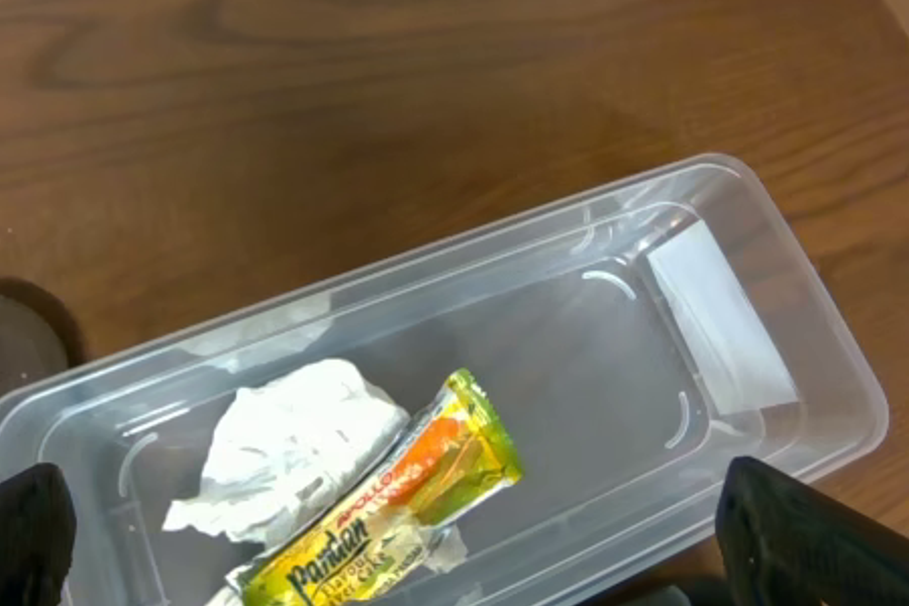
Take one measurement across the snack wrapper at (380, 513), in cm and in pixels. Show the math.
Actual size ≈ 4.2 cm
Edge pixels: (356, 489), (424, 558)
Size in the image = √((424 − 356)² + (558 − 489)²) = 97 px
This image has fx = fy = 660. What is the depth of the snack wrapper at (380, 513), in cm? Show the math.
Distance from the camera = focal length × actual size / size in the image = 660 × 4.2 / 97 = 28.6 cm
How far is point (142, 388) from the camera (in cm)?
26.1
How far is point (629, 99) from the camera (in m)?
0.40
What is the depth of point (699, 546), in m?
0.32
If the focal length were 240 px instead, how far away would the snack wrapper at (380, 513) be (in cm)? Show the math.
Distance from the camera = focal length × actual size / size in the image = 240 × 4.2 / 97 = 10.4 cm
